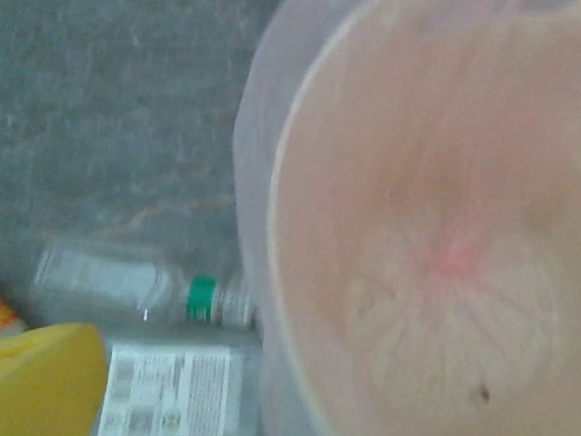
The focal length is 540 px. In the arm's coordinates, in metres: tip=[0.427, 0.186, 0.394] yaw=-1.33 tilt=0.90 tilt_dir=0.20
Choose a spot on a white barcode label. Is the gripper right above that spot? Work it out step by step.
White barcode label: pixel (168, 393)
Spot straight below the gripper: (348, 392)
Offset right in the image ≈ -0.127 m
Offset up in the image ≈ -0.003 m
Image right, in the arm's axes = (cos(yaw), sin(yaw)) = (cos(-1.33), sin(-1.33)) = (0.238, -0.971)
Image up, in the arm's axes = (-sin(yaw), cos(yaw)) = (0.971, 0.238)
Move = offset right × image right + offset up × image up = -0.127 × (0.238, -0.971) + (-0.003) × (0.971, 0.238) = (-0.033, 0.123) m
Target = tip + move = (0.427, 0.186) + (-0.033, 0.123) = (0.394, 0.309) m
Length of the move = √((-0.033)² + 0.123²) = 0.127 m
Lined up (within 0.02 m)? 0.127 ≥ 0.02, so no
